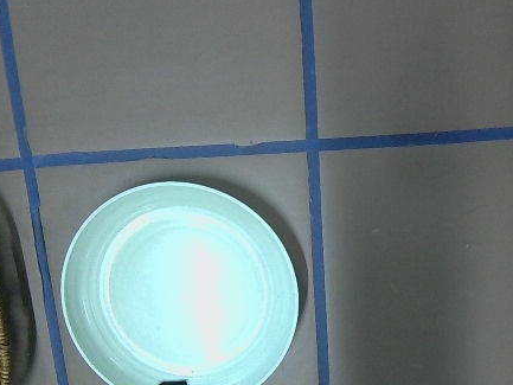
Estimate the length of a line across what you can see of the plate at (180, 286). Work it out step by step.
Actual span: about 19.7 cm
Edges: (61, 278), (297, 311)
Span in pixels = sqrt((297 - 61)^2 + (311 - 278)^2) = 238 px
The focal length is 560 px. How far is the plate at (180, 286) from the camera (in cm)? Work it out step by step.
Distance from the camera = focal length * actual span / span in pixels = 560 * 19.7 / 238 = 46.4 cm
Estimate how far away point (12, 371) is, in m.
0.503
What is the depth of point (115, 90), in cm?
44.3
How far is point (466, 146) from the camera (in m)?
0.446
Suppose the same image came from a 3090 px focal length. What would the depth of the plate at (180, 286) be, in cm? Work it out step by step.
Distance from the camera = focal length * actual span / span in pixels = 3090 * 19.7 / 238 = 255.8 cm
